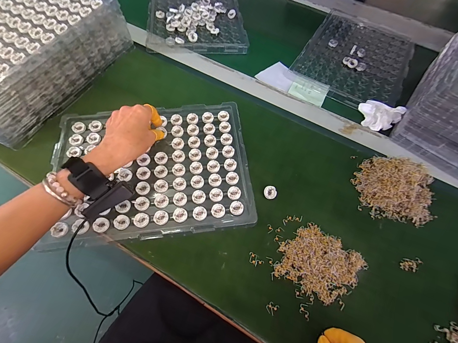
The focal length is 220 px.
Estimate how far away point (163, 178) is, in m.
0.385
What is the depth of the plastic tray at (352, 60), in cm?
57.7
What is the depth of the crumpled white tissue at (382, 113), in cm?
46.2
